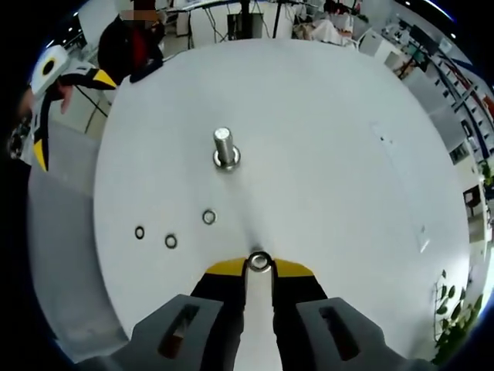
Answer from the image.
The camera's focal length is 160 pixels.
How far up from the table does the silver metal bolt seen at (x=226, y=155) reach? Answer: It stands 67 mm high.
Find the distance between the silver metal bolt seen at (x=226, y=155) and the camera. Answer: Close to 185 mm.
